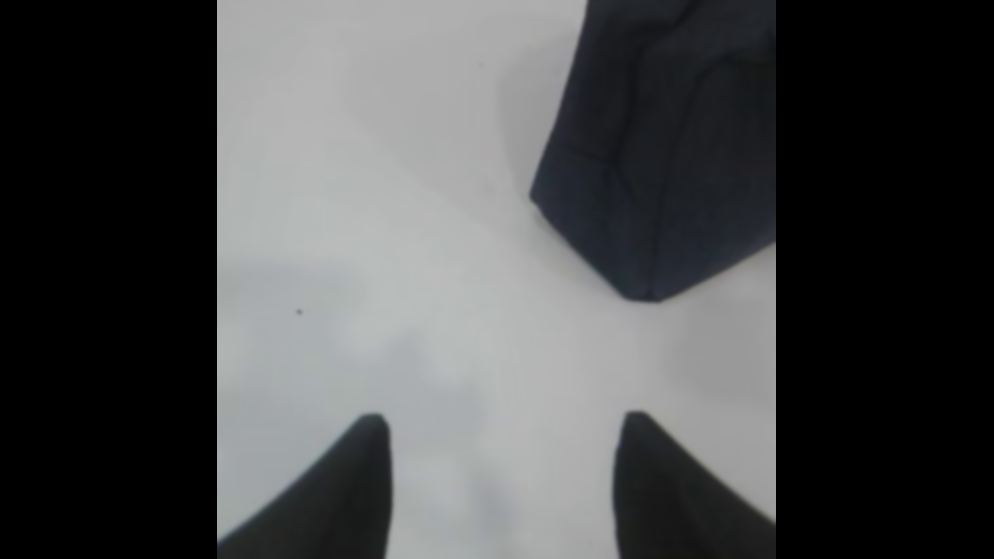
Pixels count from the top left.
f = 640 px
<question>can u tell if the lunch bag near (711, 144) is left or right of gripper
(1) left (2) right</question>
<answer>2</answer>
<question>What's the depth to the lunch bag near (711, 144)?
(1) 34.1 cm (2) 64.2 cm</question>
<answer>1</answer>
